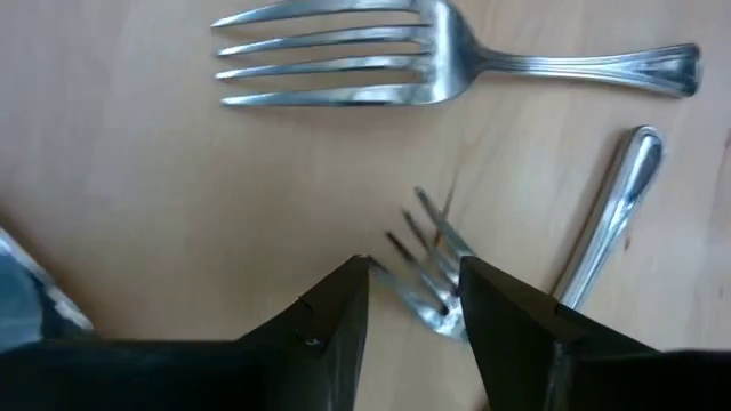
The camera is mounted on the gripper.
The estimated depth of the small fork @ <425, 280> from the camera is 11 cm.
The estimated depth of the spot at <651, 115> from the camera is 15 cm.
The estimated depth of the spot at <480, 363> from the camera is 9 cm.
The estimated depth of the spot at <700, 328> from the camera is 17 cm.
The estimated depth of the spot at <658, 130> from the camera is 15 cm.
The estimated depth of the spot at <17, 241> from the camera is 8 cm.
